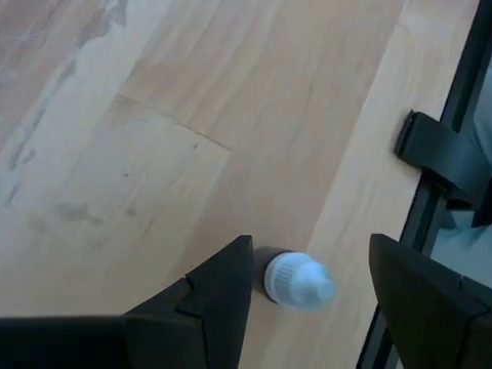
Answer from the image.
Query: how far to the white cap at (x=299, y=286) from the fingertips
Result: roughly 0.014 meters
